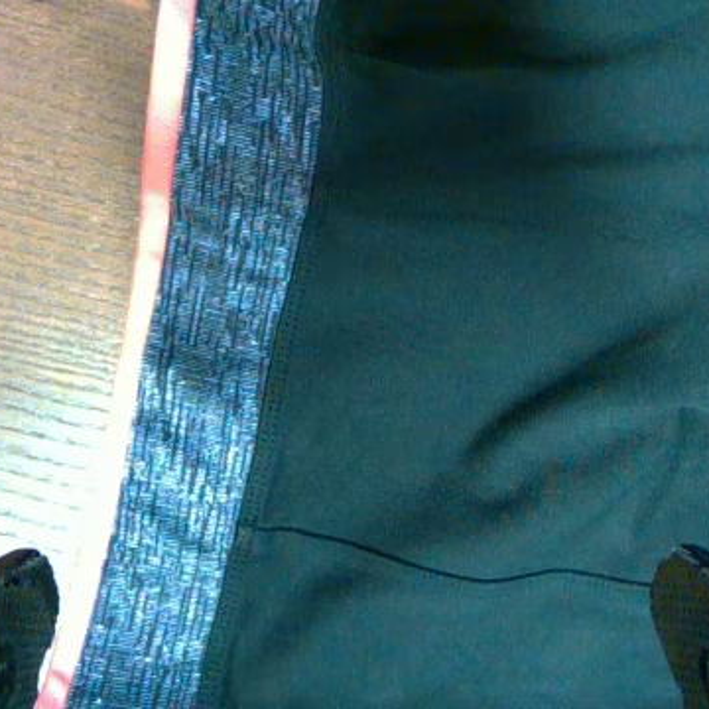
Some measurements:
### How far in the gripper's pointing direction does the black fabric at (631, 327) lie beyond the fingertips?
About 130 millimeters.

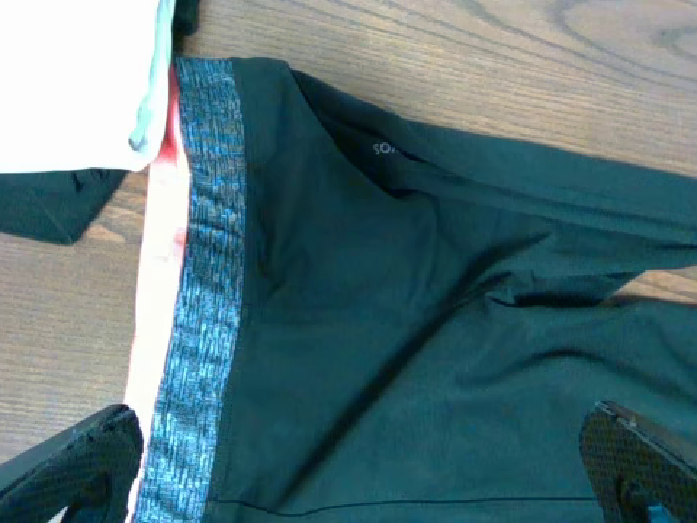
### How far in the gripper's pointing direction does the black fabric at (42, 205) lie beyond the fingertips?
About 191 millimeters.

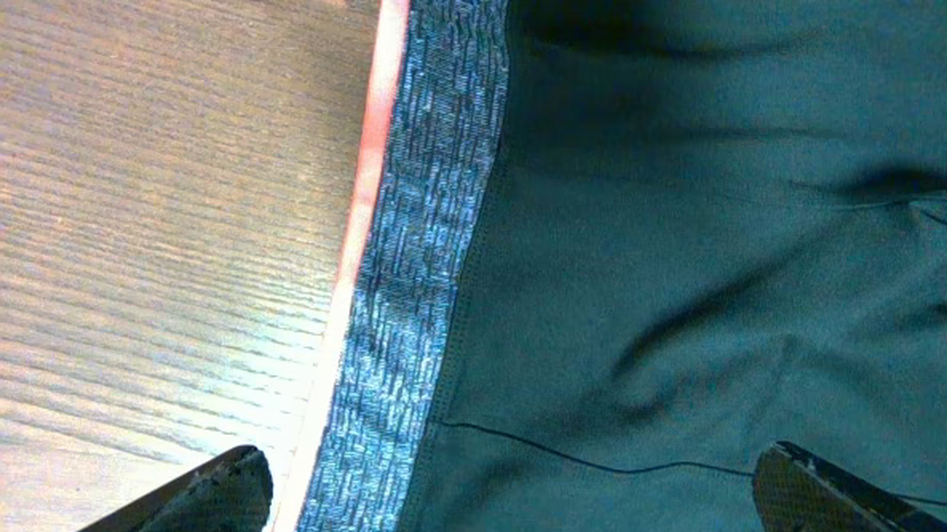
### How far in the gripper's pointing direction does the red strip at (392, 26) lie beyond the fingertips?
About 140 millimeters.

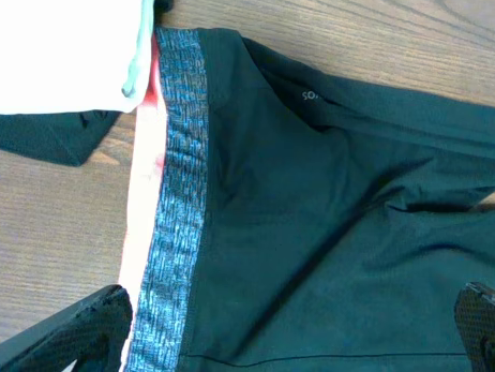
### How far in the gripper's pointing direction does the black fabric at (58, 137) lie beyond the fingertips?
About 191 millimeters.

